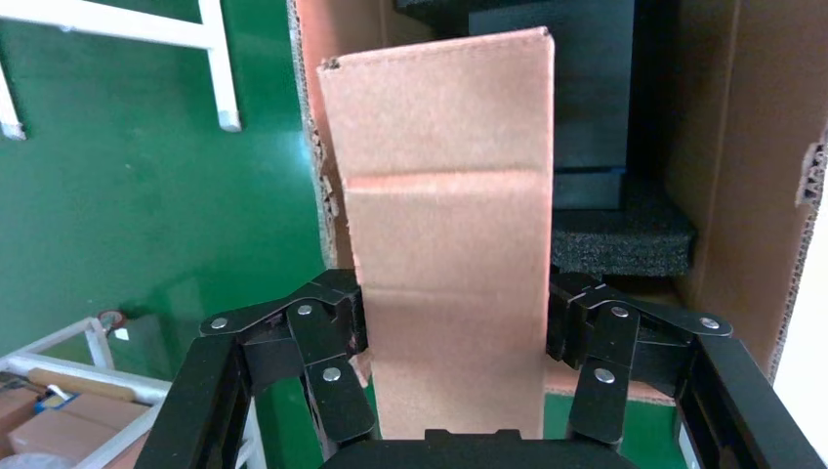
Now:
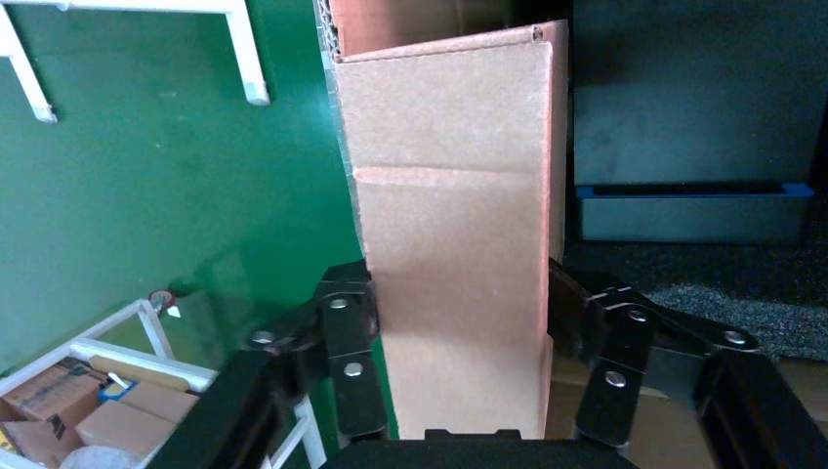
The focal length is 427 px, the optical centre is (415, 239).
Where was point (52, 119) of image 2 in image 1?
[20, 136]
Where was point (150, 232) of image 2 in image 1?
[107, 251]
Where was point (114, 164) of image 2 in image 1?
[78, 183]
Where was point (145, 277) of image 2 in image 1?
[95, 297]
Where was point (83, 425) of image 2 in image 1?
[16, 433]
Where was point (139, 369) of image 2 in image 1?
[83, 381]
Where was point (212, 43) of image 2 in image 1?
[191, 75]
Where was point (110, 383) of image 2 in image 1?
[50, 395]
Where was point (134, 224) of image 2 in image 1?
[91, 243]
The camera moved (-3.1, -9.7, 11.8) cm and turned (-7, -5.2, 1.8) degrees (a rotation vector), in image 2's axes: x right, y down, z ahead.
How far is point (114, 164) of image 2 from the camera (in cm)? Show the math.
In image 1: (78, 183)
Lens distortion: small
With the camera's turn undone = (78, 183) rotated by (7, 5.2, -1.8) degrees = (128, 144)
Parallax in y = 144 − 164 = -20 px
Pixels from centre = 144 − 239 = -95 px
Depth = (focal length × move down − pixels from centre × move ahead) ÷ parallax = (427 × (-9.7) − (-95) × 11.8) ÷ (-20) = (-4141.9 − (-1121)) ÷ (-20) = -3020.9 ÷ (-20) = 151.0 cm
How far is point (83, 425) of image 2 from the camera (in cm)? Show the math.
In image 1: (16, 433)
Lens distortion: small
With the camera's turn undone = (16, 433) rotated by (7, 5.2, -1.8) degrees = (103, 372)
Parallax in y = 372 − 425 = -53 px
Pixels from centre = 372 − 239 = 133 px
Depth = (focal length × move down − pixels from centre × move ahead) ÷ parallax = (427 × (-9.7) − 133 × 11.8) ÷ (-53) = (-4141.9 − 1569.4) ÷ (-53) = -5711.3 ÷ (-53) = 107.8 cm
